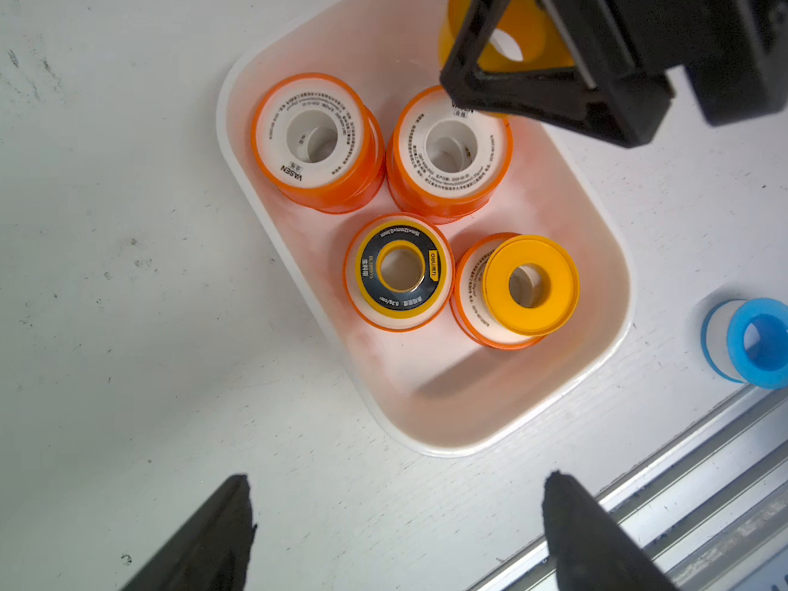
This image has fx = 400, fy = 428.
Q: Suppose wrapping paper unrolled sideways across the frame reached the yellow spool @ [530, 264] first and the orange spool @ [317, 135] second. Which edge, right or left, did it start at?
1) right
2) left
A: 1
Q: If a gripper meant to grasp the rightmost of the orange spool @ [317, 135] or the yellow spool @ [530, 264] in the image slipped onto the other one, which did it end up grasping?
1) the orange spool
2) the yellow spool
A: 1
Q: If detections are sorted by top-left-origin y in ascending order, which comes first, the orange spool @ [317, 135] or the yellow spool @ [530, 264]?
1) the yellow spool
2) the orange spool
A: 2
